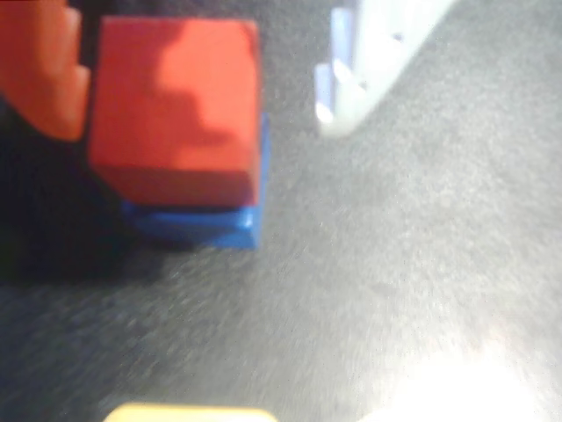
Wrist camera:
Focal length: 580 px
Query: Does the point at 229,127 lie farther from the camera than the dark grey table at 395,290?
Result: No.
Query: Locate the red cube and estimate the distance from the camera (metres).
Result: 176,105, 0.101 m
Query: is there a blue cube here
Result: Yes.
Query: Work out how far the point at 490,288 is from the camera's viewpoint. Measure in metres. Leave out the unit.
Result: 0.146
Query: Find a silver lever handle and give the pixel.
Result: No silver lever handle visible.
